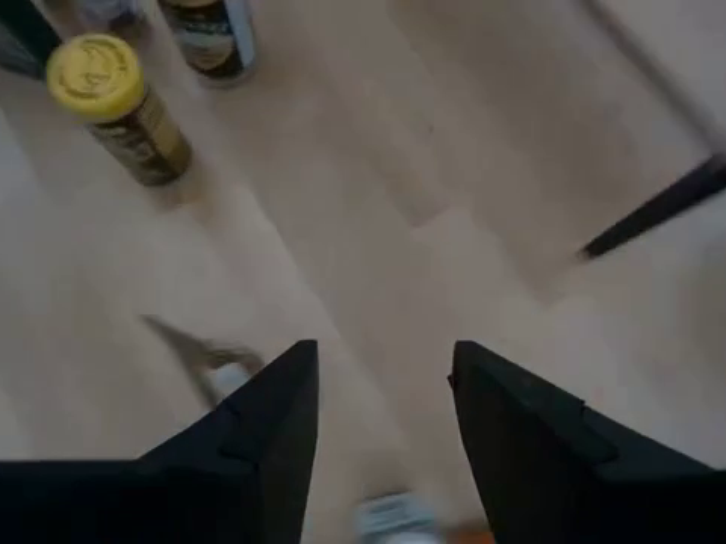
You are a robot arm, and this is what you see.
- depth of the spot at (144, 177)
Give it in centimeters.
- 34.3cm
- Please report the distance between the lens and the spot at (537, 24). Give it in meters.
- 0.408m
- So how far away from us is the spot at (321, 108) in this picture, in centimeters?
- 38.1cm
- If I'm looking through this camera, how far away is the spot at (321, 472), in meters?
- 0.322m
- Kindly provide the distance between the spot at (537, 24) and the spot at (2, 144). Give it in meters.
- 0.436m
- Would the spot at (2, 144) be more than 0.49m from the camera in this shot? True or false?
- false
